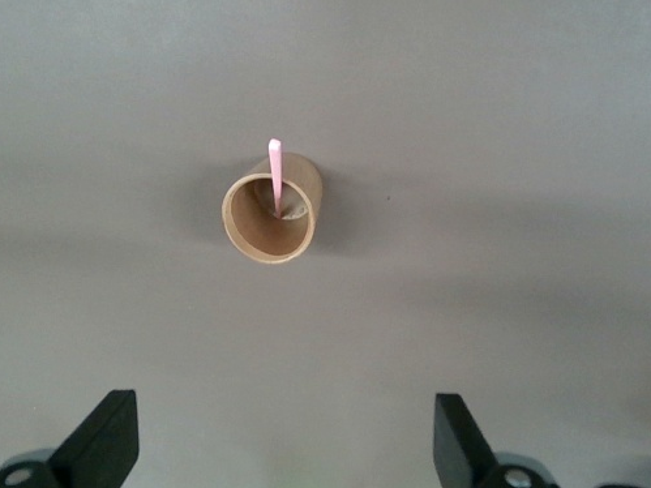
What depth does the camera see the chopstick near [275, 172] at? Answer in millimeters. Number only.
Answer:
423
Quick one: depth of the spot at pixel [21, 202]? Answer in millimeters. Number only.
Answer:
574
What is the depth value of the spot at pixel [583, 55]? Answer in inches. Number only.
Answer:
19.4
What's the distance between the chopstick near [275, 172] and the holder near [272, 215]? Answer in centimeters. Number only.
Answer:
12.4
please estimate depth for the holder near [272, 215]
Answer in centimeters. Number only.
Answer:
54.3
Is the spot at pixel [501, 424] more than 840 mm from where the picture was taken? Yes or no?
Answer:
No.
